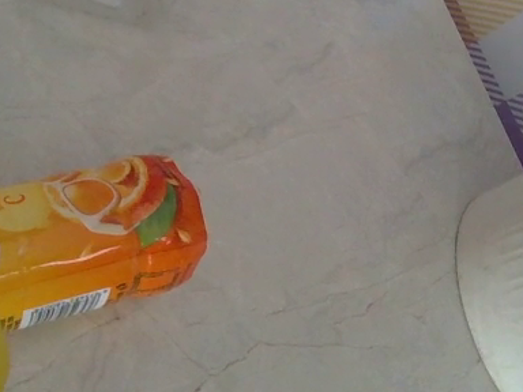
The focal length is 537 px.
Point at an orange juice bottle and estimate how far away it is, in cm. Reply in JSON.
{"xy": [32, 245], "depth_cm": 19.0}
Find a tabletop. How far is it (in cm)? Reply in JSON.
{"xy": [359, 82], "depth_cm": 46.3}
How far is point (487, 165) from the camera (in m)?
0.532
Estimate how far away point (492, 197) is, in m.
0.453
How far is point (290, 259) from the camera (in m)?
0.334
